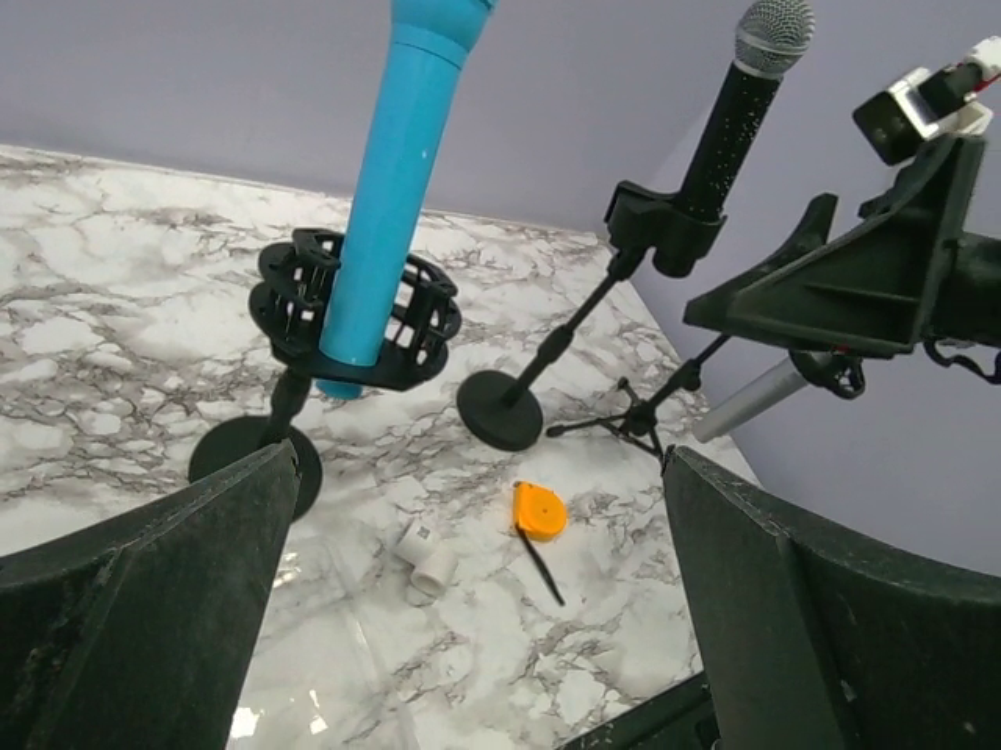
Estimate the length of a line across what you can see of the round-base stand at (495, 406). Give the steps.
Real span ≈ 10.6 cm
Opposite edges: (466, 381), (534, 441)
Apparent span = √((534 − 466)² + (441 − 381)²) = 91 px
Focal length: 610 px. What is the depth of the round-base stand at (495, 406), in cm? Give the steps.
Depth = focal length × real span ÷ apparent span = 610 × 10.6 ÷ 91 = 71.1 cm
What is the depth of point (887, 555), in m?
0.081
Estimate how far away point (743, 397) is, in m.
0.636
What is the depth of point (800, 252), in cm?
37.9
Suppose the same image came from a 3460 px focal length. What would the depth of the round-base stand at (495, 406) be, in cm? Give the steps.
Depth = focal length × real span ÷ apparent span = 3460 × 10.6 ÷ 91 = 403.0 cm
